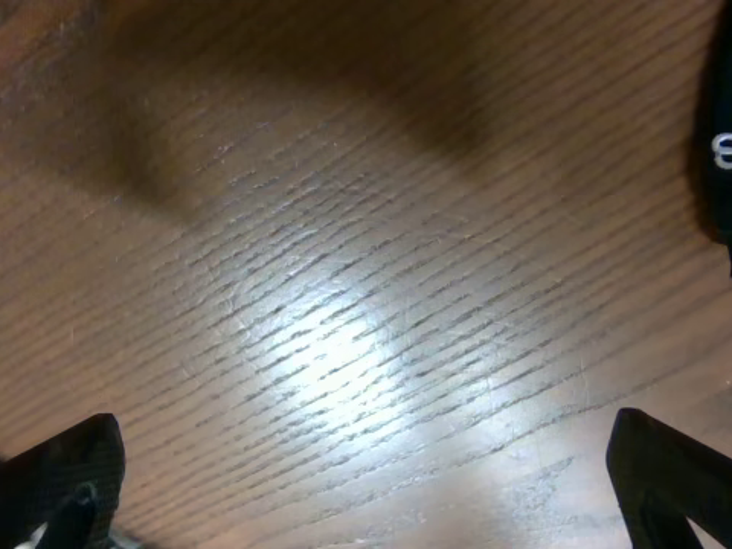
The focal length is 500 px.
Question: Estimate the distance that separates point [163, 404] and point [607, 80]. Answer in cm.
Answer: 15.6 cm

Question: Ranking point [371, 166] and point [163, 404] by distance from the camera, which comes out farther?
Answer: point [163, 404]

Question: How far back from the lens is point [125, 70] (cm)?
Answer: 11.7 cm

Question: Which is farther away in this picture, point [166, 37] or point [55, 337]?
Answer: point [55, 337]

Question: Where along the depth axis is point [607, 80], counting from the camera (cm)?
Answer: 12.3 cm

Question: Let me know the depth of point [313, 153]. Answer in cm.
Answer: 12.6 cm

Question: How distant is point [125, 70] from point [371, 166] (cm)?
Answer: 6.4 cm

Question: What is the true 3D distance from point [166, 37] to point [55, 337] (cm)?
Answer: 9.1 cm

